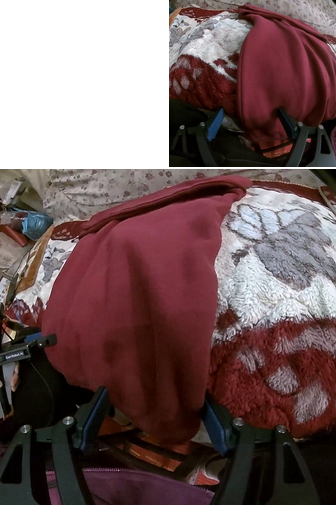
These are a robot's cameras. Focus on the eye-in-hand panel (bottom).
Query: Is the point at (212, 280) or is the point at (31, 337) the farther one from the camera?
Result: point at (31, 337)
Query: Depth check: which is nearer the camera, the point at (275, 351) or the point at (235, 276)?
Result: point at (275, 351)
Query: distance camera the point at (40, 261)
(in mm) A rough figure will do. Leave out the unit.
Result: 427
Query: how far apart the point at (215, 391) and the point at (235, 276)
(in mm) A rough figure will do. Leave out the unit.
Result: 86
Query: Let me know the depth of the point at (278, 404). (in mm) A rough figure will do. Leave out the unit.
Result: 80
